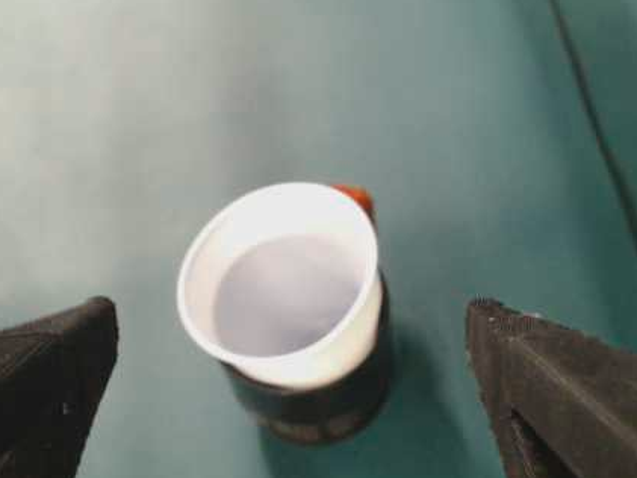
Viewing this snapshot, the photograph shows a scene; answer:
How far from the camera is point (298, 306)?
40.2cm

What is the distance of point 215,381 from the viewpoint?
0.427 m

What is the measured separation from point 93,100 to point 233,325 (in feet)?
0.702

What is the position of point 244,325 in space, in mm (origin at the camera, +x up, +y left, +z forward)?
(-35, 30, 382)

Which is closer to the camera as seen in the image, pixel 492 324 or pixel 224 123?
pixel 492 324

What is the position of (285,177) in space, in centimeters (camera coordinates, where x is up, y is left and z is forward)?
(3.1, 1.7, 48.7)

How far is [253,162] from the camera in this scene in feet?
1.625

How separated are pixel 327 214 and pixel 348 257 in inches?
0.82

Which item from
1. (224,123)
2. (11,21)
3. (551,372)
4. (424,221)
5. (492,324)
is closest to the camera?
(551,372)

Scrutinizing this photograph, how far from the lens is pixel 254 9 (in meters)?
0.559

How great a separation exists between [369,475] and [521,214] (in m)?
0.149

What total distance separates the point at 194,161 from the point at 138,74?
0.246ft

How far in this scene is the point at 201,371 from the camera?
0.431m

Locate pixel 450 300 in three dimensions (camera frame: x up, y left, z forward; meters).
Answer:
(-0.028, -0.060, 0.435)

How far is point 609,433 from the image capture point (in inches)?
2.86

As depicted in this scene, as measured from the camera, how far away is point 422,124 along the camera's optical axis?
1.626 ft

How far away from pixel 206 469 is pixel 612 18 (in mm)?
324

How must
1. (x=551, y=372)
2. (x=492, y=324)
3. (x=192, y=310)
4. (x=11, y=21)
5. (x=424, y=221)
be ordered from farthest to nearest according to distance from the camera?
(x=11, y=21)
(x=424, y=221)
(x=192, y=310)
(x=492, y=324)
(x=551, y=372)

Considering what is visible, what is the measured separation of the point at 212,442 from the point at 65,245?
0.137m

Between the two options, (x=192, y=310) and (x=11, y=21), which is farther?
(x=11, y=21)

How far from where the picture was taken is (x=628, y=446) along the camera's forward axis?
0.226 feet

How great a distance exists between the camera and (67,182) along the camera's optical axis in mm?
503

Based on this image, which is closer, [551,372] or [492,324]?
[551,372]
